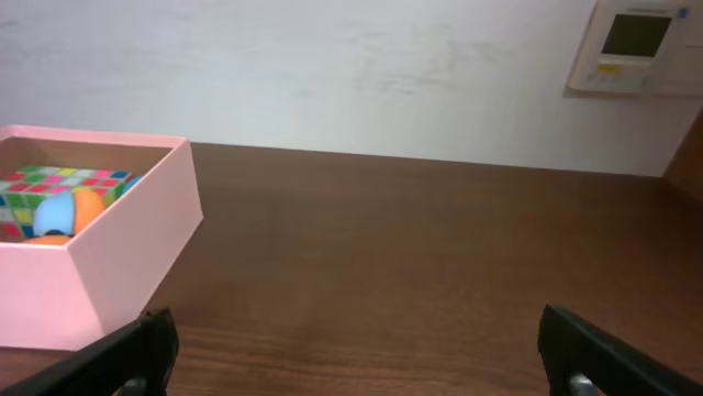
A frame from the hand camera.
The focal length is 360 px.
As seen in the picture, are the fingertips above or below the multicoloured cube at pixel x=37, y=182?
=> below
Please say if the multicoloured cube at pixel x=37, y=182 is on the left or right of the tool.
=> left
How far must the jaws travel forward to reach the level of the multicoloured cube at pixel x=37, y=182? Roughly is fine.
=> 26 centimeters
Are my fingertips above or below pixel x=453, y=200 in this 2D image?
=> below
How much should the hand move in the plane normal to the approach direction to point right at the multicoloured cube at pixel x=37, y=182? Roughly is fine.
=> left by 32 centimeters; down by 6 centimeters
